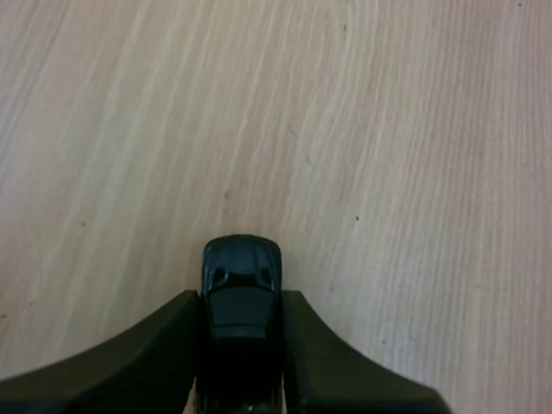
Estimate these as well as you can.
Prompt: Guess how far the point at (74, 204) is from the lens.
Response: 0.127 m

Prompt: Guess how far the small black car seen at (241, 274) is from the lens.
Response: 0.108 m

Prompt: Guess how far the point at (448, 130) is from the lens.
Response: 0.150 m

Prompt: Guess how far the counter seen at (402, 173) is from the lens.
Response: 0.144 m

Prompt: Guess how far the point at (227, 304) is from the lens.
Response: 0.103 m

